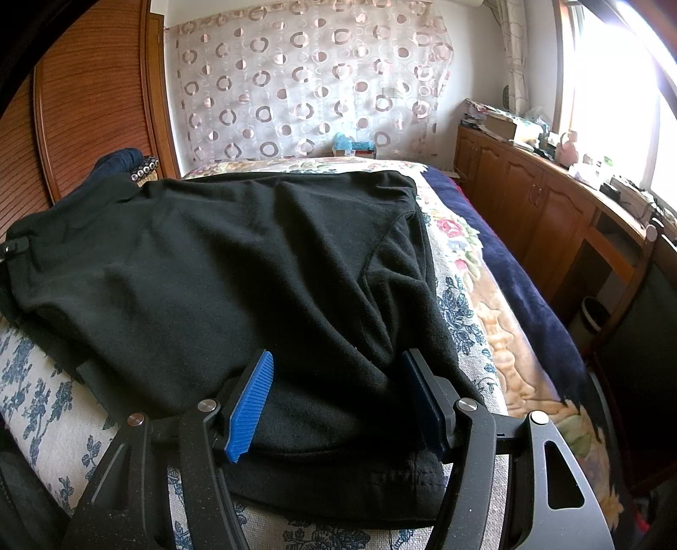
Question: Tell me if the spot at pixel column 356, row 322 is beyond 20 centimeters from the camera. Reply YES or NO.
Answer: NO

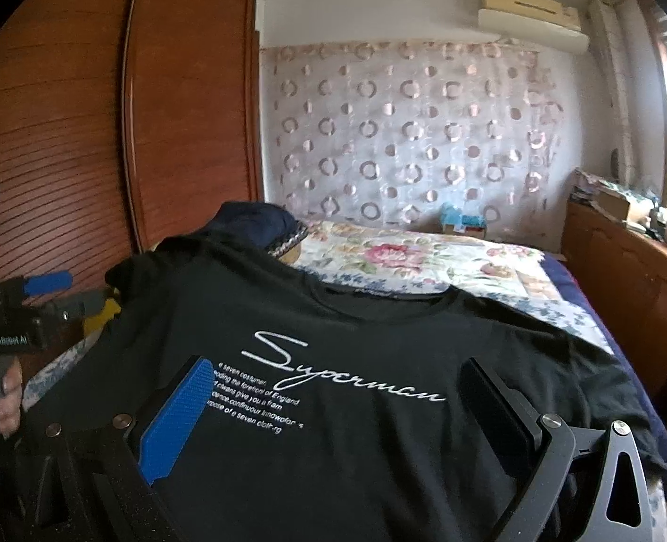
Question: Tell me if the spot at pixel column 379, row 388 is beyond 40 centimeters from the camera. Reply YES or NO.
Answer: NO

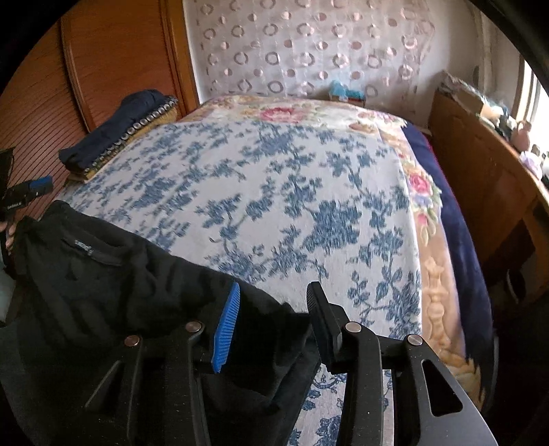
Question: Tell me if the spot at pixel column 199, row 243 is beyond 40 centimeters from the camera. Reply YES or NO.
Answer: NO

